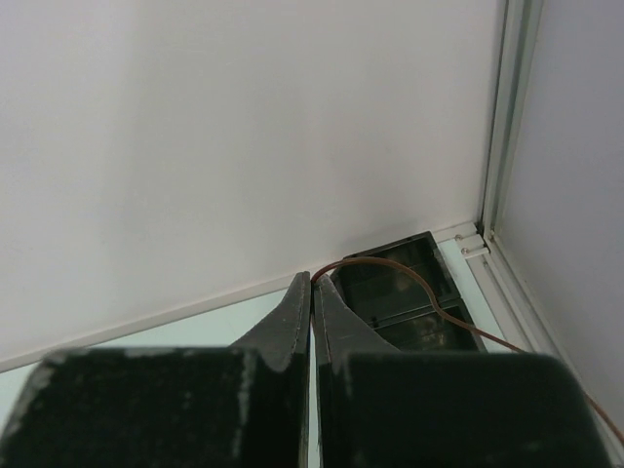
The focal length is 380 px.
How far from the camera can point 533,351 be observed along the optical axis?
0.546 meters

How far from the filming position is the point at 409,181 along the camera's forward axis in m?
0.589

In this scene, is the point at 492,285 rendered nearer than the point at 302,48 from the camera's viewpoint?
No

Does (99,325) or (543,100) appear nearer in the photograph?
(543,100)

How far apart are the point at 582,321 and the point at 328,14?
481 millimetres

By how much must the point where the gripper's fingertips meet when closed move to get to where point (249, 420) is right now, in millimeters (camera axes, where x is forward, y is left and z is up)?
(-115, 5, 0)

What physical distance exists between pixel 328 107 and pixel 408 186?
0.661ft

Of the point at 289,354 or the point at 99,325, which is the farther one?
the point at 99,325

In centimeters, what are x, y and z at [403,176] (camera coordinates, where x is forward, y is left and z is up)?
(57.7, -13.1, 9.0)

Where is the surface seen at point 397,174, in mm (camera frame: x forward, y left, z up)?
(571, -121, 94)

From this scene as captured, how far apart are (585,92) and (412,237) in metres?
0.295

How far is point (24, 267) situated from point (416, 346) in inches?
23.67

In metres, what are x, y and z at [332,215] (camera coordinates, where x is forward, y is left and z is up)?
(0.617, -0.027, 0.033)

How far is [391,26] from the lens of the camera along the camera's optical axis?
1.314 feet

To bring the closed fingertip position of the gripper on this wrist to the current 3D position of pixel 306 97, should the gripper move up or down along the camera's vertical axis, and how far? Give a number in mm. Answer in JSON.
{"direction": "up", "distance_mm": 180}

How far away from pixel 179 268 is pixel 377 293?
33.7 centimetres

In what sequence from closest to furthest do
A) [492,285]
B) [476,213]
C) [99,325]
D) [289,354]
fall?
[289,354] < [492,285] < [476,213] < [99,325]

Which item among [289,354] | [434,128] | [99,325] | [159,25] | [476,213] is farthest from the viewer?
[99,325]

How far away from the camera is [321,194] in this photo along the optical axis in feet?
1.890

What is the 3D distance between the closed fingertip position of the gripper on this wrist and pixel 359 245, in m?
0.549

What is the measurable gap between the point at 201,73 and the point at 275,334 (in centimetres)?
39.0

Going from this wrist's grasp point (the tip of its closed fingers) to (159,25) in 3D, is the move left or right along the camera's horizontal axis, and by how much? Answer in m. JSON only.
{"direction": "left", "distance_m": 0.149}

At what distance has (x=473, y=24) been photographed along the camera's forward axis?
0.414m

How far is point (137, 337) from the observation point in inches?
28.75

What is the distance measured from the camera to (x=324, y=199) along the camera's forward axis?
0.585m

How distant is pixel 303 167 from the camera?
20.79 inches

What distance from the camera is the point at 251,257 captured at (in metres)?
0.665
